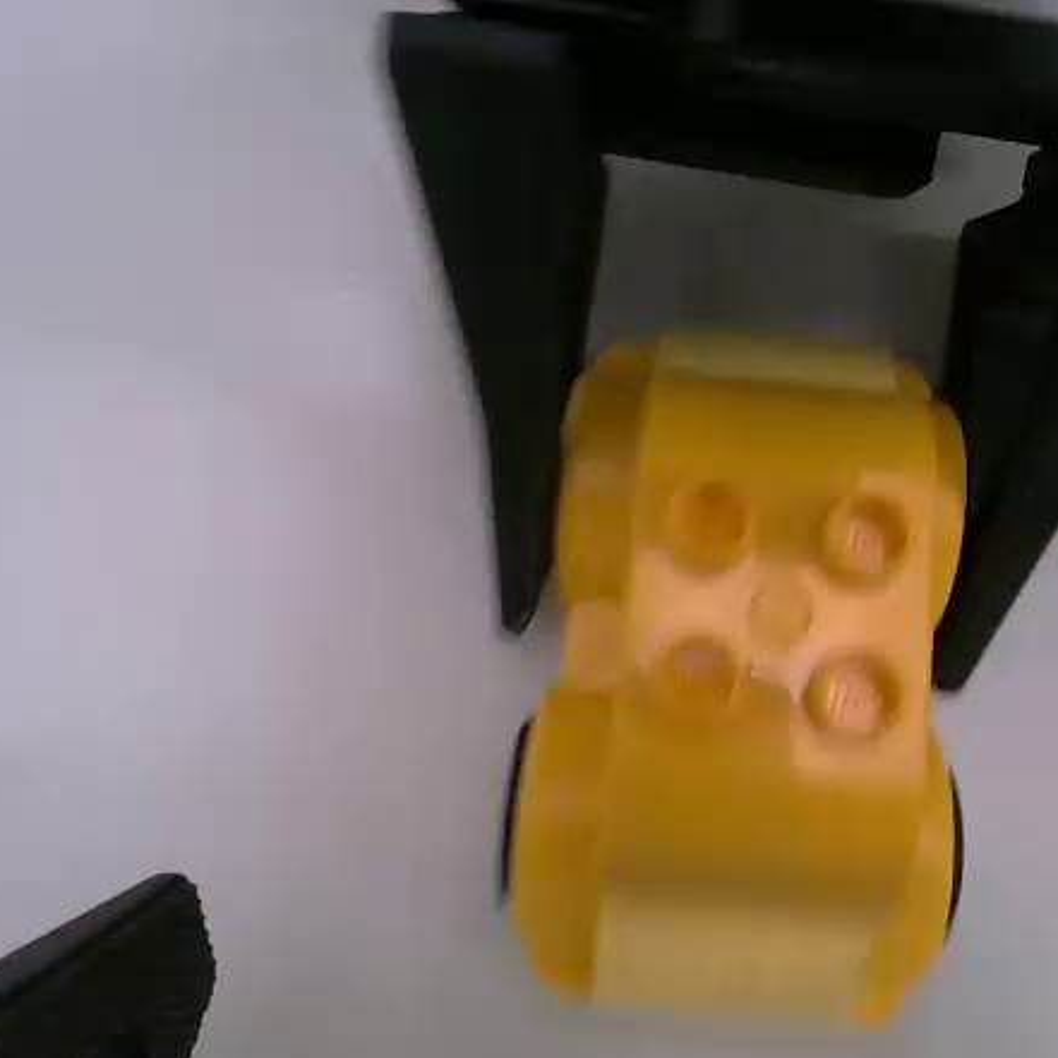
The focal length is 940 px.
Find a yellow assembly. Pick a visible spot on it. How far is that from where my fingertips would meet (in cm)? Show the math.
Where the fingertips would meet: at (661, 922), depth ≈ 9.5 cm
Yellow assembly: at (735, 819), depth ≈ 9.6 cm
Ahead = object depth - fingertip depth = 9.6 - 9.5 = 0.1 cm
Right of the fingertips ≈ 0.8 cm
Down from the fingertips ≈ -1.0 cm
Distance = sqrt(ahead^2 + right^2 + down^2) = sqrt(0.1^2 + 0.8^2 + (-1.0)^2) = 1.3 cm
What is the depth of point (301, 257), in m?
0.165
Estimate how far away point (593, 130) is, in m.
0.111
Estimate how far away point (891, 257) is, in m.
0.167
